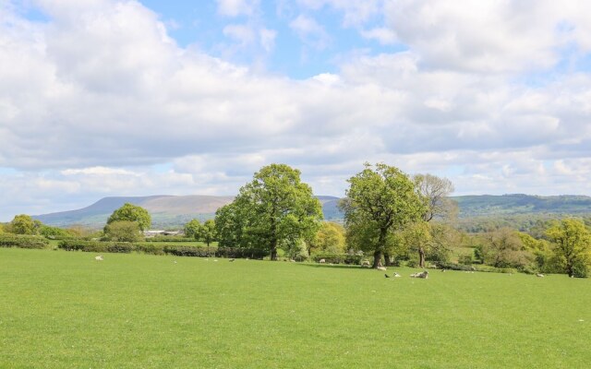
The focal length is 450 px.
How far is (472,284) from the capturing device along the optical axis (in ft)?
158

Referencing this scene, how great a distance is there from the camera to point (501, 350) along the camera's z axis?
1898cm

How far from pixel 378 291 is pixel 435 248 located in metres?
45.2

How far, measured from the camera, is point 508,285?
160 ft

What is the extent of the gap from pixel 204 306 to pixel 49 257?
40622 millimetres

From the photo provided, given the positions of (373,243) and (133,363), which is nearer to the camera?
(133,363)

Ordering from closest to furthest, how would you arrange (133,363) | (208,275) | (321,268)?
(133,363), (208,275), (321,268)

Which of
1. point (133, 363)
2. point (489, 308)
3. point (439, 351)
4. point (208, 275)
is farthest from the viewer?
point (208, 275)

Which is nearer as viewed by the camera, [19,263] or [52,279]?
[52,279]

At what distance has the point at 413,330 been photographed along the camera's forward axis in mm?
22125

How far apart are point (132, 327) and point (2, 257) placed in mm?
43515

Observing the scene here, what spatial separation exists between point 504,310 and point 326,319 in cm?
1357

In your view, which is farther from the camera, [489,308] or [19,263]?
[19,263]

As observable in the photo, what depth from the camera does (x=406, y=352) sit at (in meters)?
18.0

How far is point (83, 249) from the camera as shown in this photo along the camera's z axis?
7619cm

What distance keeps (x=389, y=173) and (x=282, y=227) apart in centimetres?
2260

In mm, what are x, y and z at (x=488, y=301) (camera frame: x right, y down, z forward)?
(14602, 8859, 34406)

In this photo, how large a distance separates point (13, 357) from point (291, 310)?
1460cm

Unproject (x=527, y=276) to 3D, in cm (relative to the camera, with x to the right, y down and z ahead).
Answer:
(3491, 1381, 6819)

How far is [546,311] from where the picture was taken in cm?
3006

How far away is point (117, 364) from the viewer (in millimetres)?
14906

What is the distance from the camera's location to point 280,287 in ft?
123

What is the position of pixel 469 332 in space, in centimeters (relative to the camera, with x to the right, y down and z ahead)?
(853, 726, 2223)
